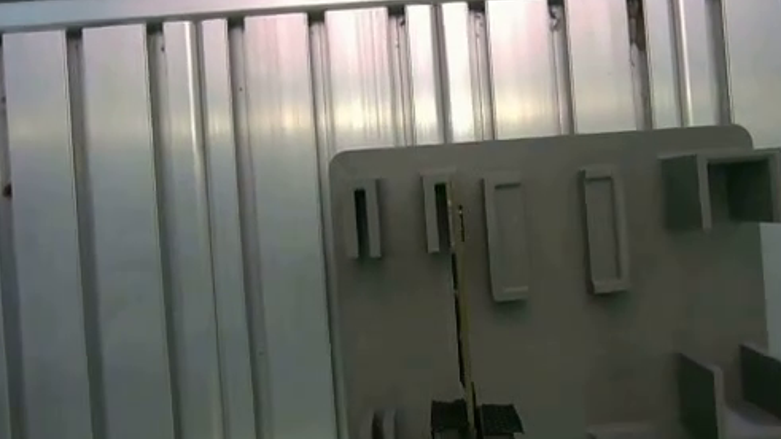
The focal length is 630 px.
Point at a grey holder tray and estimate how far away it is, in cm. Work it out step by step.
Position in the image: (614, 285)
Edge pixels: (336, 348), (764, 319)
Size in pixels = sqrt((764 - 336)**2 + (348 - 319)**2) = 429 px
Actual size ~ 20.7 cm
Distance = focal length * actual size / size in pixels = 630 * 20.7 / 429 = 30.4 cm
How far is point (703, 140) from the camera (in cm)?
30.4
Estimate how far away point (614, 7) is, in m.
0.313
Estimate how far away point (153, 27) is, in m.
0.314
